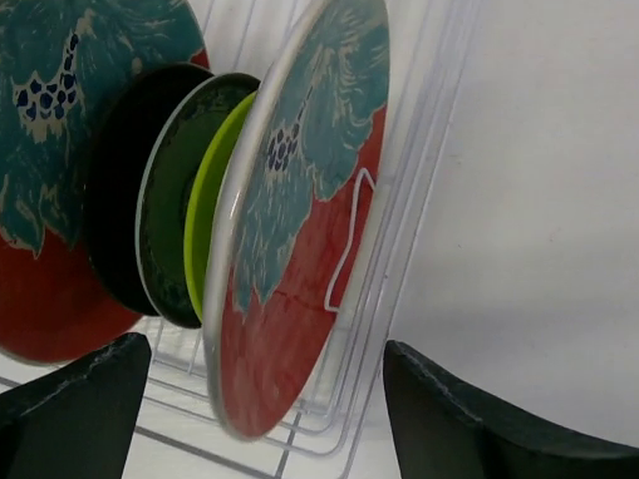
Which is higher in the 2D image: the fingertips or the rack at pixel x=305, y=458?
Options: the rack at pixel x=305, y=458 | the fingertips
the fingertips
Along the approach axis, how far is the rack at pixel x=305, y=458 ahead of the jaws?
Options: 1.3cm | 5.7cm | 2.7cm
5.7cm
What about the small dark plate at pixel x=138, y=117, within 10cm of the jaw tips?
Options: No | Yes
No
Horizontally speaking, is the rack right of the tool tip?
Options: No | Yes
Yes
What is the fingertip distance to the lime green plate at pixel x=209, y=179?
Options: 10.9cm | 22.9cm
10.9cm
